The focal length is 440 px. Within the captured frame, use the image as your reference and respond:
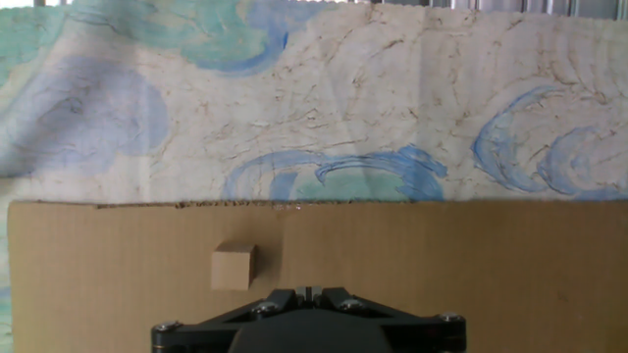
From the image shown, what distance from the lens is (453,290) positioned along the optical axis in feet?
1.296

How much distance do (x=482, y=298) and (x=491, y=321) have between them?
2.2cm

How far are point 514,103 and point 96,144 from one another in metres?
0.367

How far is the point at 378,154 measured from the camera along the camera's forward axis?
39.1 centimetres

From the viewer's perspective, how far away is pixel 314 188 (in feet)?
1.294

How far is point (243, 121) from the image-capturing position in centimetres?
39.0

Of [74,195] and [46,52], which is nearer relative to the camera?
[46,52]

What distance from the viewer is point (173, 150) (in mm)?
393

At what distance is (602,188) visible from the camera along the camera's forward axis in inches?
15.37

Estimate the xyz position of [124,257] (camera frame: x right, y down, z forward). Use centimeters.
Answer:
(-17.2, 7.6, 39.8)

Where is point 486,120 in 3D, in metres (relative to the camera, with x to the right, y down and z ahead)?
(0.147, -0.046, 0.387)

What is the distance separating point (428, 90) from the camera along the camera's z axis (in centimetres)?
38.5

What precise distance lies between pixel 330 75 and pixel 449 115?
0.110 meters

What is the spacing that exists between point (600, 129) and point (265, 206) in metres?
0.299

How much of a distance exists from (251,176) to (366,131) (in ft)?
0.359

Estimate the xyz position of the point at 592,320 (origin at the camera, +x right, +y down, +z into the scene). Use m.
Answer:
(0.245, 0.131, 0.395)

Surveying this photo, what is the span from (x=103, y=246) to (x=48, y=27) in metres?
0.195

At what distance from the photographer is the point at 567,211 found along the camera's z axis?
0.390 m

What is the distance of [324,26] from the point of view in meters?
0.381
